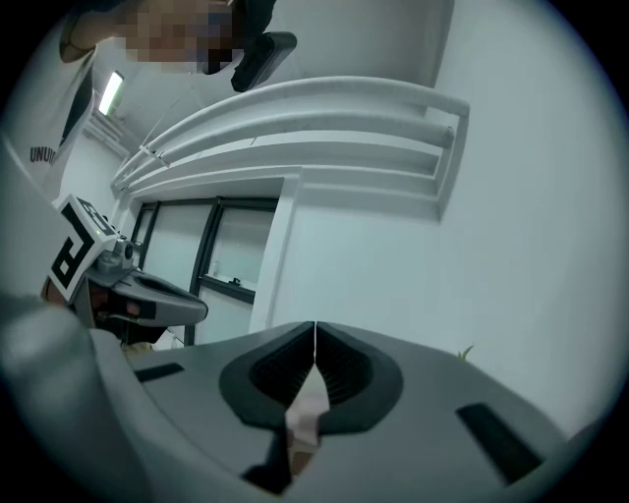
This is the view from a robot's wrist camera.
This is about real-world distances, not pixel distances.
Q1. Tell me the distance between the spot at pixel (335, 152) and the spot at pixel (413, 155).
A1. 52.9 centimeters.

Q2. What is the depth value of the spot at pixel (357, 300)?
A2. 73.5 centimeters.

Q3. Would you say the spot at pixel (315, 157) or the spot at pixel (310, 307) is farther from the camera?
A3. The spot at pixel (315, 157).

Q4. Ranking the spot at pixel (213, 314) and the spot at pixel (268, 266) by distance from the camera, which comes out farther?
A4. The spot at pixel (213, 314).

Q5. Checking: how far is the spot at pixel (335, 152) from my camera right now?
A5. 91.9 centimeters.

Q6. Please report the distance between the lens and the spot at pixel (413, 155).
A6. 78.4 centimeters.

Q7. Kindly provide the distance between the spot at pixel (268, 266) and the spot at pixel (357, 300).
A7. 51.8 centimeters.

